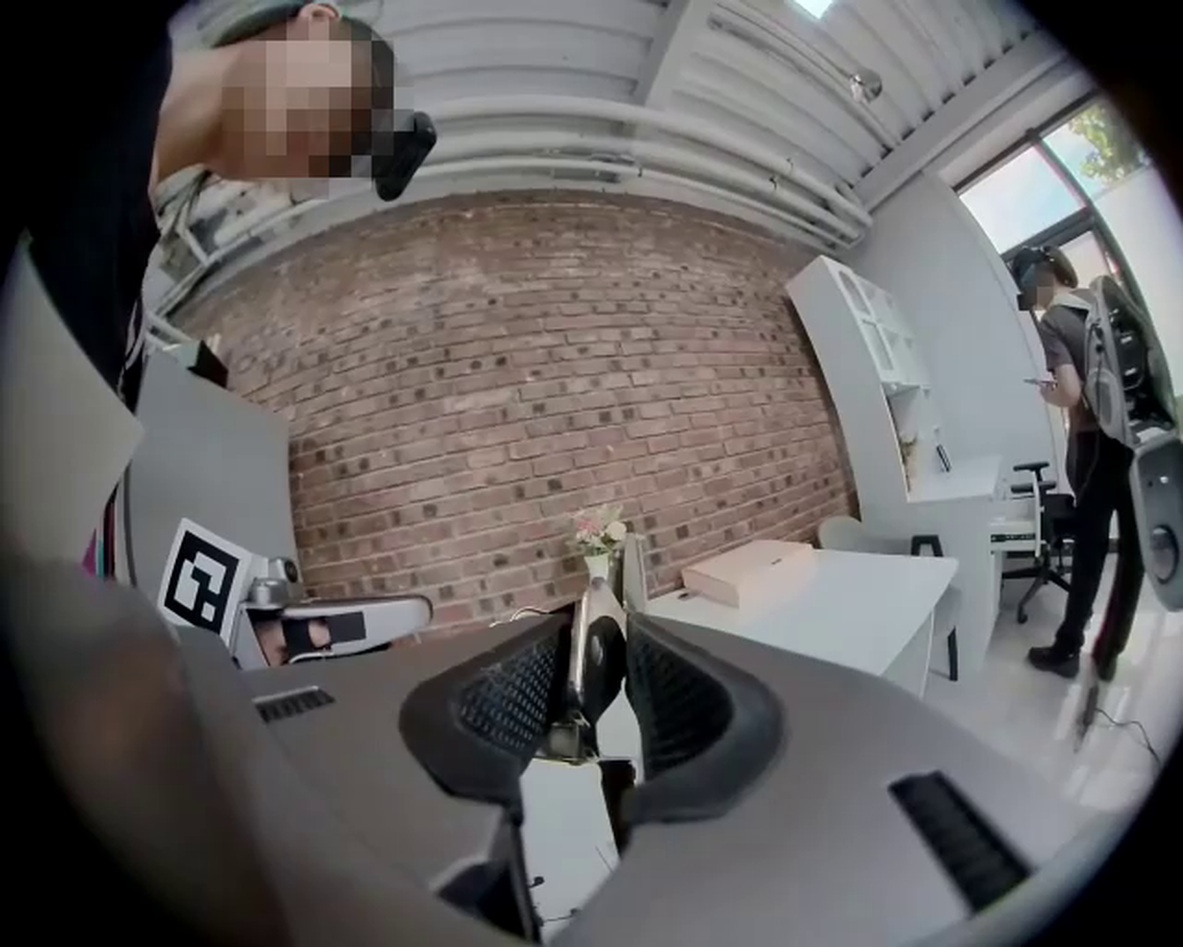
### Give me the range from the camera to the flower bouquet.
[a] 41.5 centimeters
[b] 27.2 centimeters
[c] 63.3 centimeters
c

